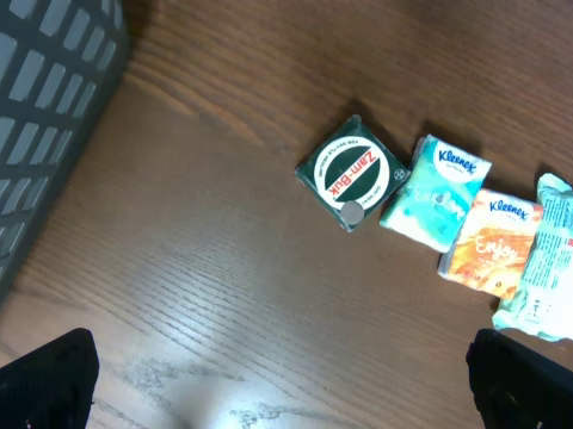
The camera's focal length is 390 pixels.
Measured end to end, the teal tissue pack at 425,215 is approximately 0.073 m.
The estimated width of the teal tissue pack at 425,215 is 0.048 m.
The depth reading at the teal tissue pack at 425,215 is 0.280 m.
